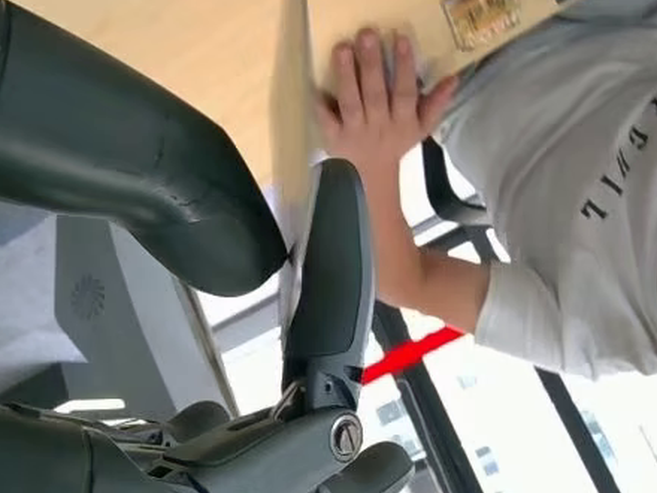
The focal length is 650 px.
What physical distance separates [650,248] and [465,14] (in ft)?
1.37

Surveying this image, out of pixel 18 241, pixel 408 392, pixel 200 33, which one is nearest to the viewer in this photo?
pixel 200 33

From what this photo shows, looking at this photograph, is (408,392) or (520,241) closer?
(520,241)

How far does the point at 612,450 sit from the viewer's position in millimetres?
3417

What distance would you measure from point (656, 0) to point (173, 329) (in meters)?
1.08

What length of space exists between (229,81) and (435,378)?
350.9cm

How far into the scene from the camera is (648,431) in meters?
3.42

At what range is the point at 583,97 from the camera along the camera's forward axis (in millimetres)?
939

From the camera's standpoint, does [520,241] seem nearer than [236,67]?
No

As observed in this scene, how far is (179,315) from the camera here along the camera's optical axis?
1509mm

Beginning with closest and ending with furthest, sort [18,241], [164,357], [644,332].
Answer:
1. [644,332]
2. [164,357]
3. [18,241]

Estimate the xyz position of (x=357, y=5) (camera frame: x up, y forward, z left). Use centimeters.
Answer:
(18.5, 51.4, -2.1)

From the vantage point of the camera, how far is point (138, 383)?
128.3cm

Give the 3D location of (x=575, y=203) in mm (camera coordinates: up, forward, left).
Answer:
(55, 878, -326)

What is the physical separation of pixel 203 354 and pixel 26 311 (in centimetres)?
139.3

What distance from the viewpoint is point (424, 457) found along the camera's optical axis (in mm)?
3700

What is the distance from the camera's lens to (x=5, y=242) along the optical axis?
6.689ft

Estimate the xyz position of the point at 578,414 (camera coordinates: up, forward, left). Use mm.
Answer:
(-921, 3513, -1360)

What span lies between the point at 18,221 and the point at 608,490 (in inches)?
121.90

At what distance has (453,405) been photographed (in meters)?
3.74

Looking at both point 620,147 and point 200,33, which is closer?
point 200,33

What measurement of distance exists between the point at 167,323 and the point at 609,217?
3.117 feet

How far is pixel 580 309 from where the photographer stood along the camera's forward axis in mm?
842
